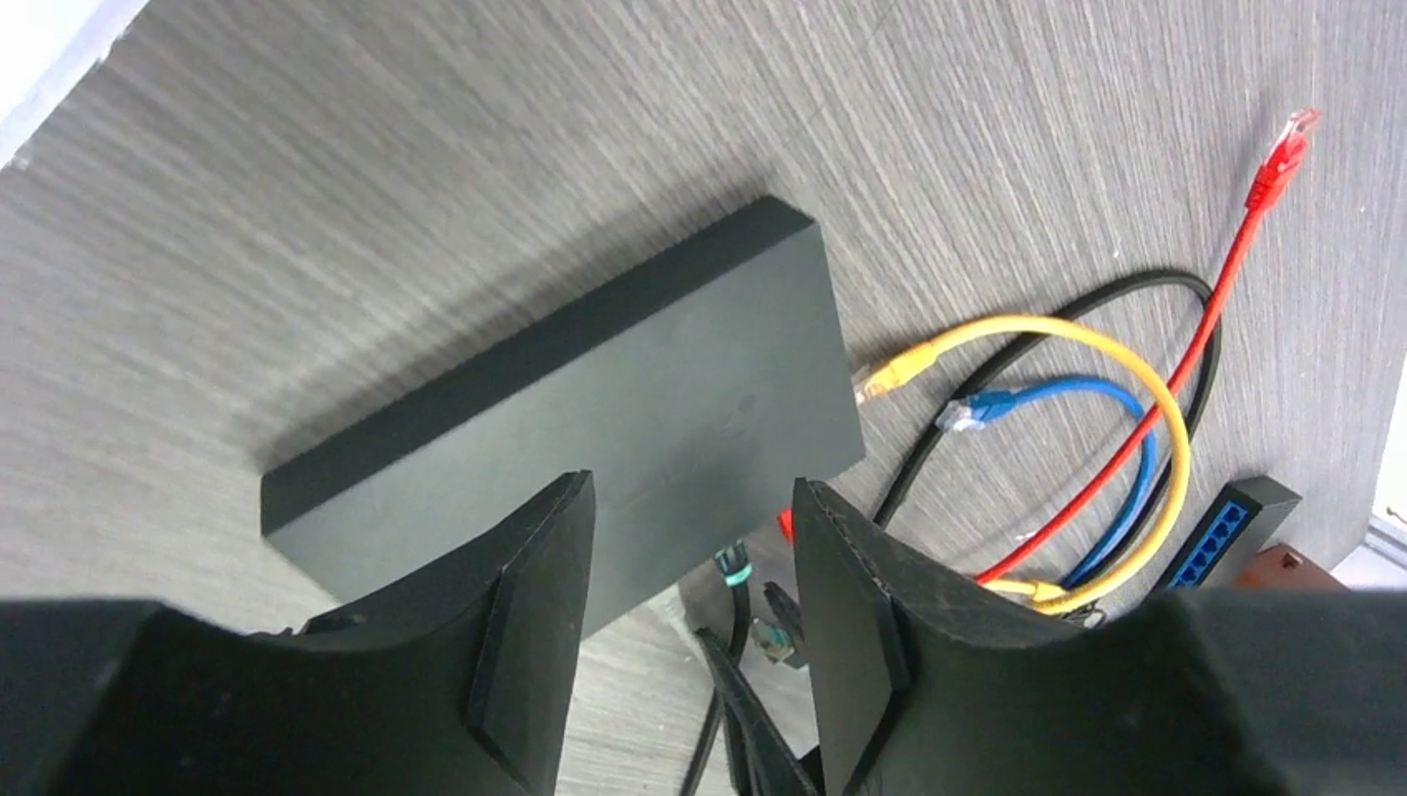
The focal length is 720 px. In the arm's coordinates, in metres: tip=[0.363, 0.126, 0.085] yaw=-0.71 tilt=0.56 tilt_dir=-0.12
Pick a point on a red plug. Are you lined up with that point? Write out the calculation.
Red plug: at (1291, 145)
Going straight down, the gripper lands at: (598, 375)
Gap right in the image: about 0.312 m
Gap up in the image: about 0.027 m
Image right, in the arm's axes = (cos(yaw), sin(yaw)) = (cos(-0.71), sin(-0.71)) = (0.758, -0.652)
Image up, in the arm's axes = (-sin(yaw), cos(yaw)) = (0.652, 0.758)
Move = gap right * image right + gap up * image up = 0.312 * (0.758, -0.652) + 0.027 * (0.652, 0.758) = (0.254, -0.183) m
Goal = tip + move = (0.363, 0.126) + (0.254, -0.183) = (0.617, -0.057) m
Distance to move = sqrt(0.254^2 + (-0.183)^2) = 0.313 m
Lined up (within 0.02 m)? 0.313 >= 0.02, so no
